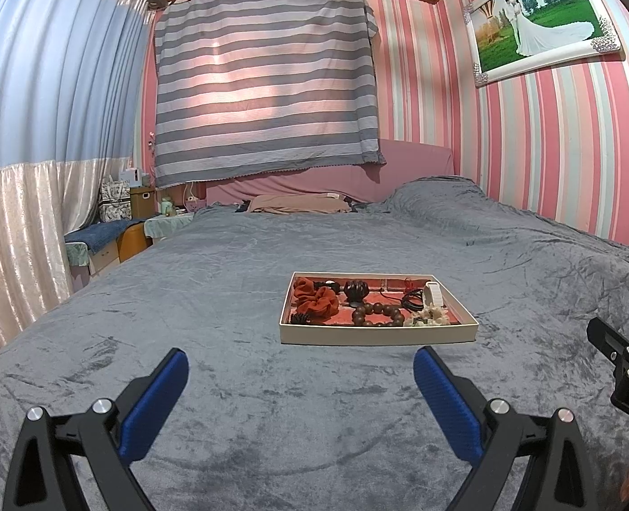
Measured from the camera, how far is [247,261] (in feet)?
2.59

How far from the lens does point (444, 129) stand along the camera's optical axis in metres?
2.07

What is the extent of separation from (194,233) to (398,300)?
93.9 centimetres

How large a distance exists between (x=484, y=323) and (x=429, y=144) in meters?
2.01

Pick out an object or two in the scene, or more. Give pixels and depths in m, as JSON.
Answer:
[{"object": "orange scrunchie", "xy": [316, 300], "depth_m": 0.495}, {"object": "box", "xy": [378, 333], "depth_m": 0.396}]

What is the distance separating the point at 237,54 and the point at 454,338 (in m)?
2.26

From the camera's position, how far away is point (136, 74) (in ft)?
5.47

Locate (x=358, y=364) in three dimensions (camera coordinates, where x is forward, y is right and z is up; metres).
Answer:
(0.358, 0.062, -0.150)

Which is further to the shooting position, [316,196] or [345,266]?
[316,196]

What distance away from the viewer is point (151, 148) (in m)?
1.94

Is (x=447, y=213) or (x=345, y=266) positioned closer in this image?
(x=345, y=266)

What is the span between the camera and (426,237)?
3.763ft

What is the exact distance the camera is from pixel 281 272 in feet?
2.34

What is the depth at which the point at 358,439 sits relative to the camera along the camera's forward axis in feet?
0.77

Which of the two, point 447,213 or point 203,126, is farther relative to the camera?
point 203,126

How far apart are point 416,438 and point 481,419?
0.23 meters

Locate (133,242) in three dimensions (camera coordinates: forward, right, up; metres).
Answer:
(1.693, -1.303, 0.106)

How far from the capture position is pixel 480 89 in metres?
1.50
